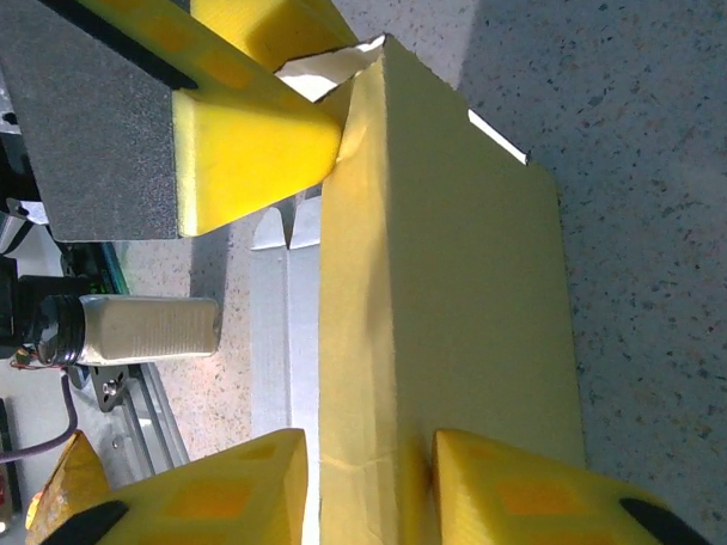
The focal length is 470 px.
the spot at pixel (205, 43) depth = 93 mm
the spot at pixel (380, 455) depth = 89 mm
the spot at pixel (151, 129) depth = 86 mm
the spot at pixel (425, 195) depth = 106 mm
the spot at pixel (399, 414) depth = 89 mm
the spot at pixel (285, 409) depth = 294 mm
